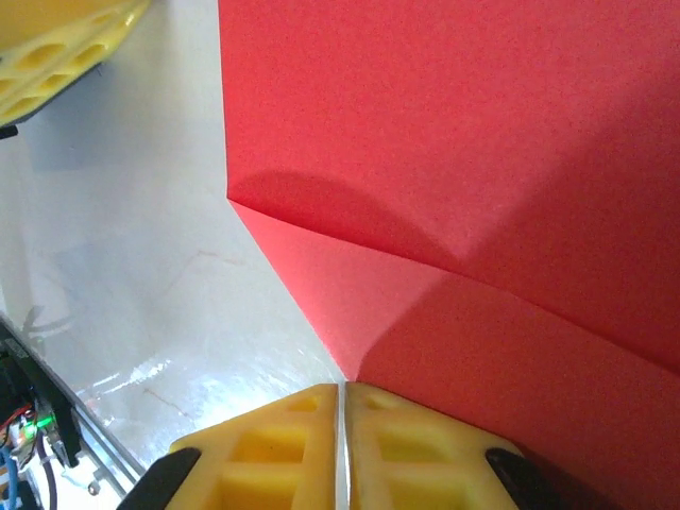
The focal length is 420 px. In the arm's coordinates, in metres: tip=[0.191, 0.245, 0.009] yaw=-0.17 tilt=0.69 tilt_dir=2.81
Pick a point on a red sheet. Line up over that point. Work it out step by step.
Red sheet: at (454, 172)
Going straight down, the gripper lands at: (344, 404)
Gap right in the image: about 0.021 m
Gap up in the image: about 0.054 m
Image right, in the arm's axes = (cos(yaw), sin(yaw)) = (cos(-0.17), sin(-0.17)) = (0.986, -0.169)
Image up, in the arm's axes = (-sin(yaw), cos(yaw)) = (0.169, 0.986)
Move = gap right * image right + gap up * image up = 0.021 * (0.986, -0.169) + 0.054 * (0.169, 0.986) = (0.030, 0.050) m
Goal = tip + move = (0.191, 0.245) + (0.030, 0.050) = (0.221, 0.295) m
Length of the move = sqrt(0.030^2 + 0.050^2) = 0.058 m
Lined up before moving (within 0.02 m)? 0.058 >= 0.02, so no
